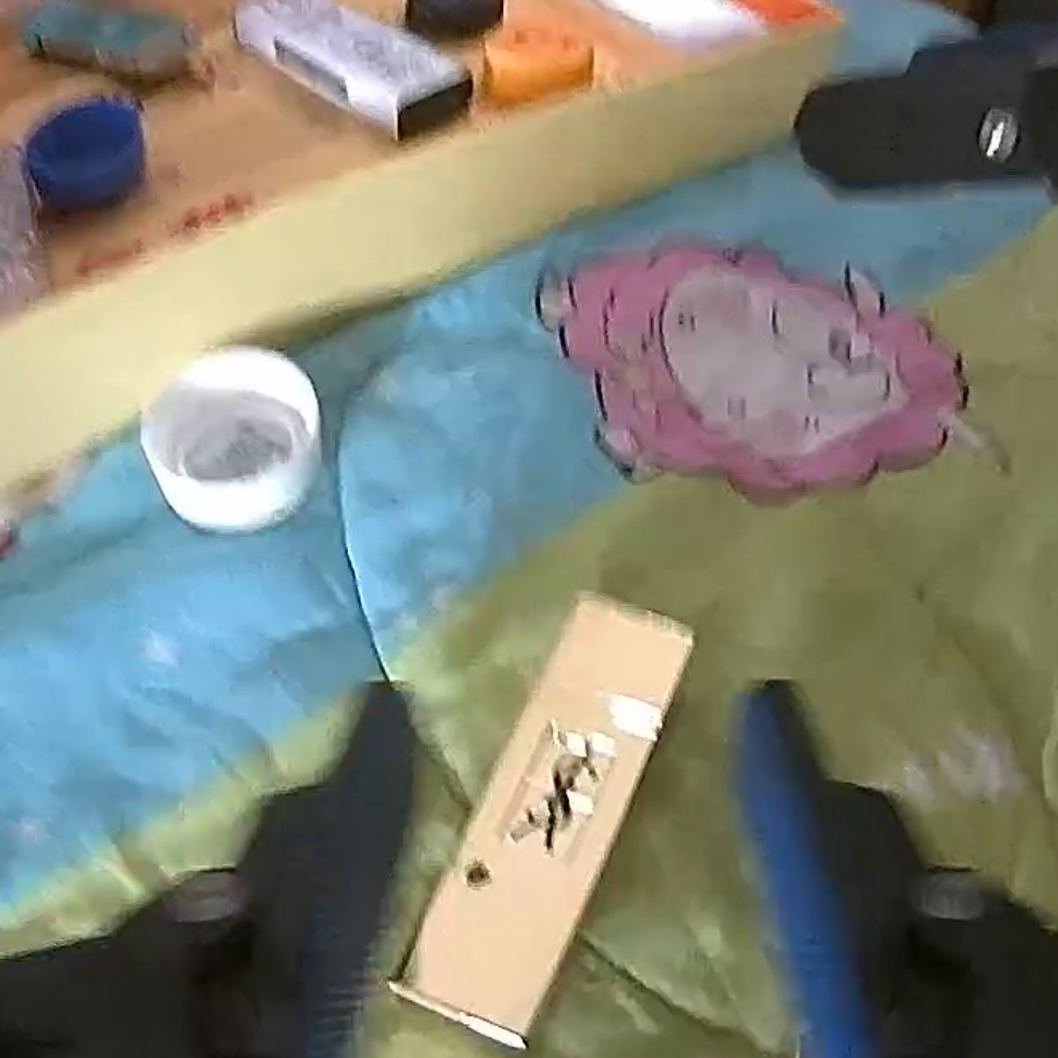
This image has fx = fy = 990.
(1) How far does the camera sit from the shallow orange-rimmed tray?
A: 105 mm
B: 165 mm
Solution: B
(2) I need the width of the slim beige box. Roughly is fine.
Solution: 18 mm.
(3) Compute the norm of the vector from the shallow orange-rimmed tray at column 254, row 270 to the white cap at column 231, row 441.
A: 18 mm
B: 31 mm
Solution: B
